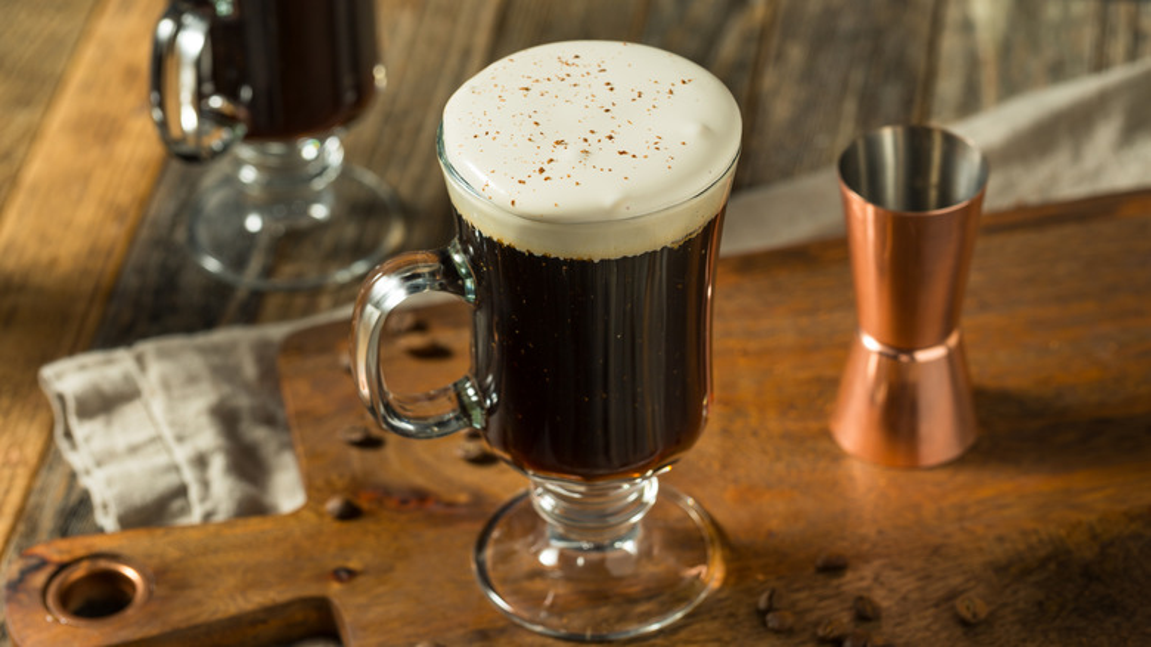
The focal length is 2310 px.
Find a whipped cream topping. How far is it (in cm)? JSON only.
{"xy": [590, 148], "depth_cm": 57.2}
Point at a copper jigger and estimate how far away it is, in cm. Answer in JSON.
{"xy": [908, 294], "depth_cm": 66.3}
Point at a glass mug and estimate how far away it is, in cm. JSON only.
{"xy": [577, 325], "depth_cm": 59.0}
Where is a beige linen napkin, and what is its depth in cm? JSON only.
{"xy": [179, 426], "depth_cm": 74.2}
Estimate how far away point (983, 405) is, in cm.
70.9
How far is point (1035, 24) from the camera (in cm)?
96.4
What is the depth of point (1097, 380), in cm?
71.2
